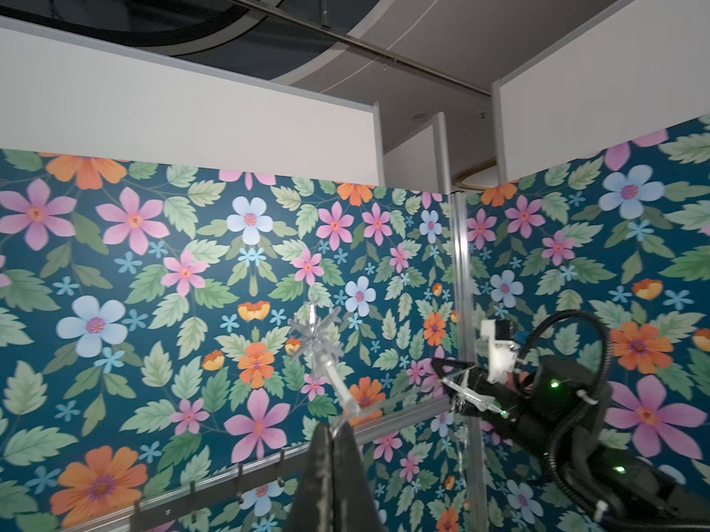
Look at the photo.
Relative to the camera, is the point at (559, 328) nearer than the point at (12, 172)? nope
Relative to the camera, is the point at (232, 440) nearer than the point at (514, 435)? nope
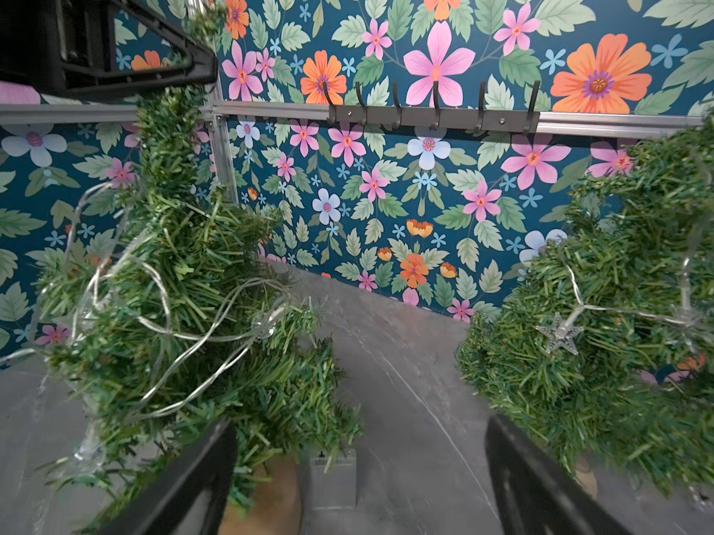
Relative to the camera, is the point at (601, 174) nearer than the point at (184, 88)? nope
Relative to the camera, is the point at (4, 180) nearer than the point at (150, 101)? nope
